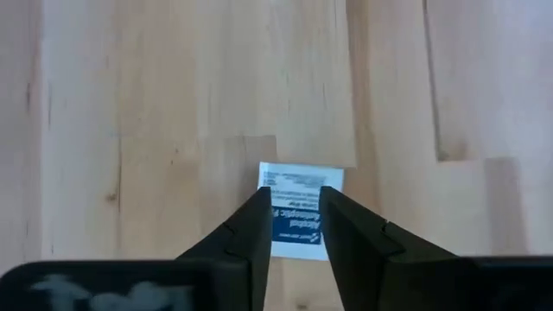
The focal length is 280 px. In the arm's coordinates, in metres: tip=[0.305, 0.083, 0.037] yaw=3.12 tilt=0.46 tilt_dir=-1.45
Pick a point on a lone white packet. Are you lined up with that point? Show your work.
Lone white packet: pixel (301, 210)
Where the gripper would land: (300, 197)
Gap right in the picture ≈ 0.000 m
Gap up in the picture ≈ -0.008 m
Picture right, in the arm's axes = (cos(yaw), sin(yaw)) = (cos(3.12), sin(3.12)) = (-1.000, 0.022)
Picture up, in the arm's axes = (-sin(yaw), cos(yaw)) = (-0.022, -1.000)
Move = gap right × picture right + gap up × picture up = 0.000 × (-1.000, 0.022) + (-0.008) × (-0.022, -1.000) = (0.000, 0.008) m
New position = tip + move = (0.305, 0.083) + (0.000, 0.008) = (0.305, 0.091) m
Distance to move = √(0.000² + 0.008²) = 0.008 m
Lined up (within 0.02 m)? 0.008 < 0.02, so yes
